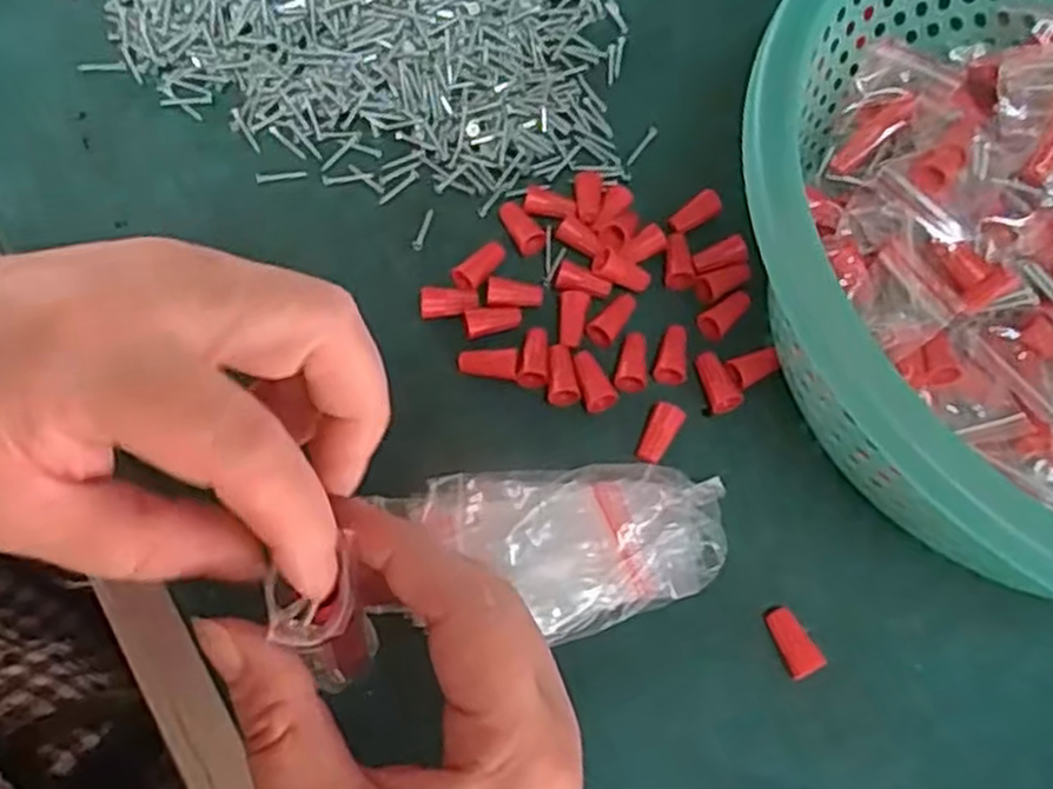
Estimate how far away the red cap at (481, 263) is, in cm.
35.4
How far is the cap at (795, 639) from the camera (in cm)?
30.5
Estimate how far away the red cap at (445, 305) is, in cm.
34.8
